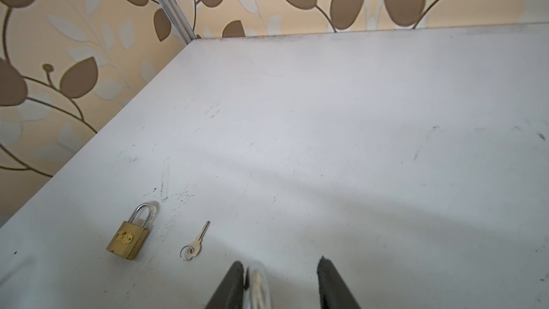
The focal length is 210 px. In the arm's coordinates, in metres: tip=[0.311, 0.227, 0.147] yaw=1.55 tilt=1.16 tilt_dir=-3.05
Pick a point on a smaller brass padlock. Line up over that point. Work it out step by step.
Smaller brass padlock: at (129, 237)
Spot straight below the gripper: (315, 302)
Error right in the image ≈ -0.248 m
Error up in the image ≈ 0.077 m
Image right, in the arm's axes = (cos(yaw), sin(yaw)) = (cos(1.55), sin(1.55)) = (0.021, 1.000)
Image up, in the arm's axes = (-sin(yaw), cos(yaw)) = (-1.000, 0.021)
Move = error right * image right + error up * image up = -0.248 * (0.021, 1.000) + 0.077 * (-1.000, 0.021) = (-0.082, -0.246) m
New position = tip + move = (0.311, 0.227) + (-0.082, -0.246) = (0.229, -0.019) m
Distance to move = sqrt((-0.082)^2 + (-0.246)^2) = 0.259 m
Lined up before moving (within 0.02 m)? 0.259 >= 0.02, so no
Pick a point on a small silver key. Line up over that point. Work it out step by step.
Small silver key: at (191, 249)
Spot straight below the gripper: (315, 302)
Error right in the image ≈ -0.154 m
Error up in the image ≈ 0.057 m
Image right, in the arm's axes = (cos(yaw), sin(yaw)) = (cos(1.55), sin(1.55)) = (0.021, 1.000)
Image up, in the arm's axes = (-sin(yaw), cos(yaw)) = (-1.000, 0.021)
Move = error right * image right + error up * image up = -0.154 * (0.021, 1.000) + 0.057 * (-1.000, 0.021) = (-0.060, -0.153) m
New position = tip + move = (0.311, 0.227) + (-0.060, -0.153) = (0.251, 0.074) m
Distance to move = sqrt((-0.060)^2 + (-0.153)^2) = 0.164 m
Lined up before moving (within 0.02 m)? 0.164 >= 0.02, so no
